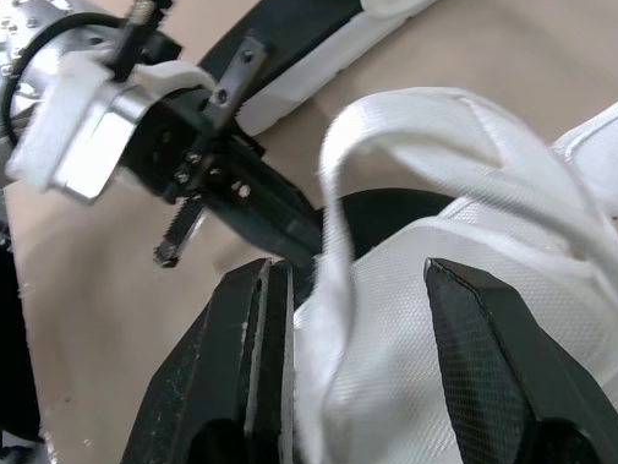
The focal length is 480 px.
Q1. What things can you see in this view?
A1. I can see a white mesh shoe-like item with a looped strap, another black and white item, a black and silver robot arm, and my own black gripper fingers on a beige surface.

Q2. Looking at this photo, what's the depth of the white strap near [408, 127]? (Unit: centimeters) Digits only.
A2. 9.0

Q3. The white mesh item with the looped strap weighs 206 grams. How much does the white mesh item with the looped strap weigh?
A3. 206 grams

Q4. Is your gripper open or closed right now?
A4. It is open.

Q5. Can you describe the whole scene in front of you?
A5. My two black gripper fingers are spread apart over a white mesh item with a looped strap and a dark interior. Another robot arm, black and silver with some white parts, reaches in from the upper left. A black and white item lies near the top on a beige surface.

